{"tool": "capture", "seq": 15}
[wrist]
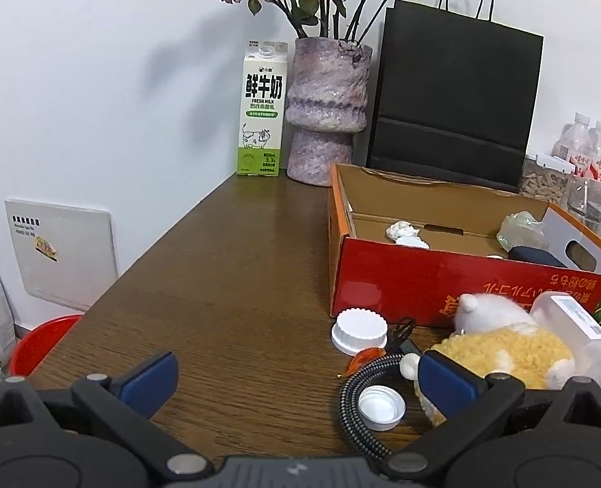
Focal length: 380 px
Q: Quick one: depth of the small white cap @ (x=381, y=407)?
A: Seen from the camera, the small white cap @ (x=381, y=407) lies at a depth of 20.3 cm.
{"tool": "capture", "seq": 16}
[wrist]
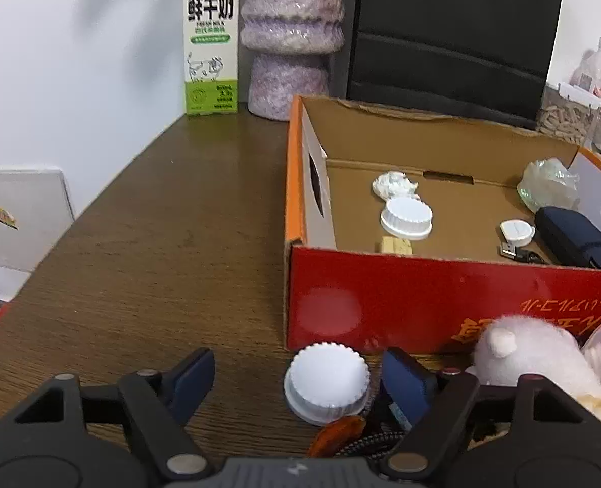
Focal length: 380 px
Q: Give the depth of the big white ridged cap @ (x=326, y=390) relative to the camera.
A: The big white ridged cap @ (x=326, y=390) is at a depth of 15.9 cm.
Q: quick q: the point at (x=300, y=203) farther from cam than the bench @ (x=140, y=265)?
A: No
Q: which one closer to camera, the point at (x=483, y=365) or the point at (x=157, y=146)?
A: In this photo, of the point at (x=483, y=365) and the point at (x=157, y=146), the one closer to the camera is the point at (x=483, y=365).
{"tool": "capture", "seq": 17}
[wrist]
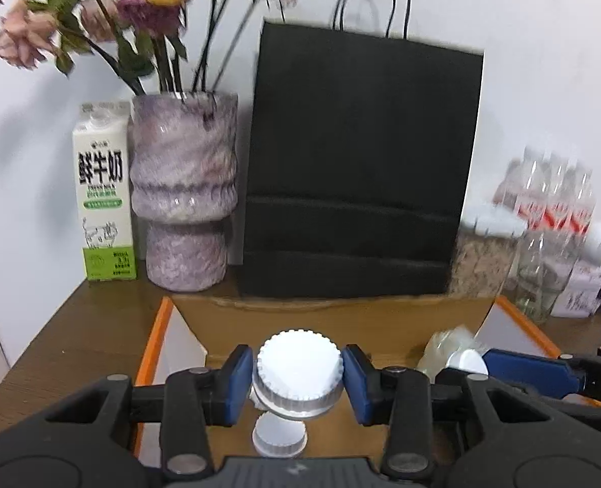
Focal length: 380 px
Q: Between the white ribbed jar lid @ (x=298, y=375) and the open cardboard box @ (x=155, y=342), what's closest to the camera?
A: In this photo, of the white ribbed jar lid @ (x=298, y=375) and the open cardboard box @ (x=155, y=342), the one closer to the camera is the white ribbed jar lid.
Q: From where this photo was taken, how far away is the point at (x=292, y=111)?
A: The estimated depth of the point at (x=292, y=111) from the camera is 39.0 cm.
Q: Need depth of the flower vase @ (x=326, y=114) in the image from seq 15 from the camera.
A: From where the picture was taken, the flower vase @ (x=326, y=114) in the image from seq 15 is about 55.6 cm away.
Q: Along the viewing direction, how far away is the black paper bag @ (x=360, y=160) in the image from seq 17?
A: Along the camera's viewing axis, the black paper bag @ (x=360, y=160) in the image from seq 17 is 41.1 cm out.
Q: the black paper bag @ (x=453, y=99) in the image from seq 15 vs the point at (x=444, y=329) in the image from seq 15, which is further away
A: Given the black paper bag @ (x=453, y=99) in the image from seq 15 and the point at (x=444, y=329) in the image from seq 15, the farther one from the lens is the black paper bag @ (x=453, y=99) in the image from seq 15.
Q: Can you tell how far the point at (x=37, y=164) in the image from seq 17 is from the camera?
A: The estimated depth of the point at (x=37, y=164) in the image from seq 17 from the camera is 50.0 cm.
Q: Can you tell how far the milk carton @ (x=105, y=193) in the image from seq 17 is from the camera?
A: The camera sees the milk carton @ (x=105, y=193) in the image from seq 17 at a depth of 42.6 cm.
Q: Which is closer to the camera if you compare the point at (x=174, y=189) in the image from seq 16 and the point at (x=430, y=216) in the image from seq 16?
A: Between the point at (x=174, y=189) in the image from seq 16 and the point at (x=430, y=216) in the image from seq 16, the one that comes first in depth is the point at (x=430, y=216) in the image from seq 16.
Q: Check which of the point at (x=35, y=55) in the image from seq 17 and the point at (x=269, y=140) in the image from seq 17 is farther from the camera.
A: As for the point at (x=35, y=55) in the image from seq 17 and the point at (x=269, y=140) in the image from seq 17, the farther away is the point at (x=269, y=140) in the image from seq 17.
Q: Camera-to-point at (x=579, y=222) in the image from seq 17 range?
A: In camera coordinates, the point at (x=579, y=222) in the image from seq 17 has a depth of 50.5 cm.
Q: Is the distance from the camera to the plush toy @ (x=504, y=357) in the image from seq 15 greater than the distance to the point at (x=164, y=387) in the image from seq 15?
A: Yes
